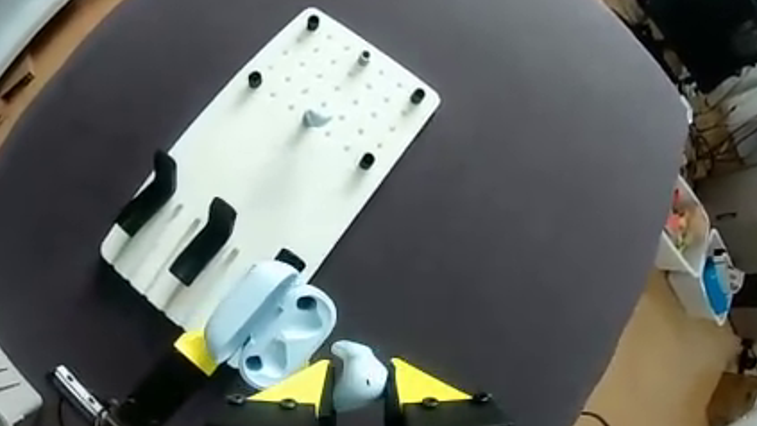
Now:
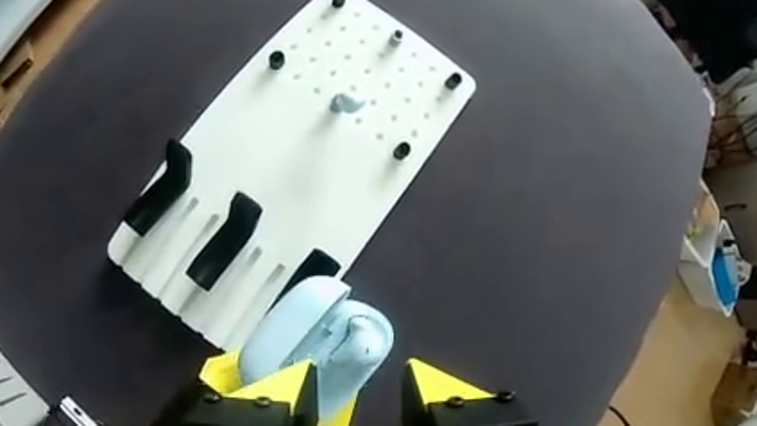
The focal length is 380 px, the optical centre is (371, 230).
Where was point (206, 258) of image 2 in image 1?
[187, 256]
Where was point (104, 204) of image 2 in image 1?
[97, 209]
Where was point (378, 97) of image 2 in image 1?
[346, 112]
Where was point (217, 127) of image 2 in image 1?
[200, 140]
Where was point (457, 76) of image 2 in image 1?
[421, 91]
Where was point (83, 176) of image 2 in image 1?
[80, 182]
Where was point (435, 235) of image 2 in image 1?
[400, 239]
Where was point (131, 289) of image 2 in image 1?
[121, 286]
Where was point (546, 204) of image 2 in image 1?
[511, 211]
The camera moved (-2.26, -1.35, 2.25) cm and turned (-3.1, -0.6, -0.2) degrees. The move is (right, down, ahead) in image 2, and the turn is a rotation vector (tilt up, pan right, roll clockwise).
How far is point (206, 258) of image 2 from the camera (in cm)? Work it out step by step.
Same point in image 1: (187, 256)
Lens distortion: too large to triangulate
Estimated depth ≈ 23.2 cm
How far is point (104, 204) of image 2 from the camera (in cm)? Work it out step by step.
Same point in image 1: (97, 209)
Lens distortion: too large to triangulate
Estimated depth ≈ 24.4 cm
